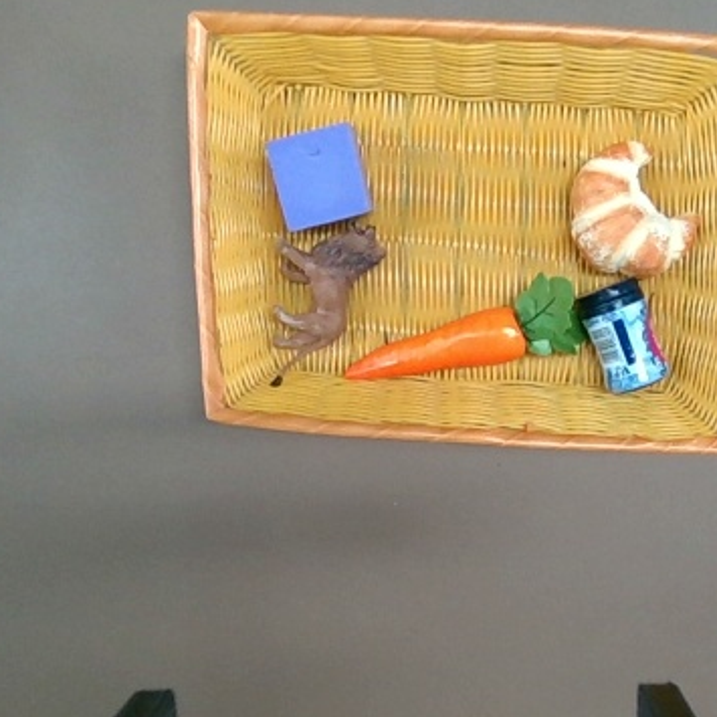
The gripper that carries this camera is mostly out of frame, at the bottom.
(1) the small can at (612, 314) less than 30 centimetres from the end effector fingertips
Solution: no
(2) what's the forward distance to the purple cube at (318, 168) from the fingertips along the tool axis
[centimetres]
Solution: 40.0 centimetres
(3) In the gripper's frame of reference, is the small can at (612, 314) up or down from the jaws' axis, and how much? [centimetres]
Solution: up 8.4 centimetres
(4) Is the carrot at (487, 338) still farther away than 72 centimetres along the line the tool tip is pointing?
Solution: no
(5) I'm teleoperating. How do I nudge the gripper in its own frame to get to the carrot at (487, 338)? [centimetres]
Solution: right 3.3 centimetres / up 6.6 centimetres / forward 43.2 centimetres
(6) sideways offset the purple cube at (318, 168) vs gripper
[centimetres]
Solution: left 8.6 centimetres
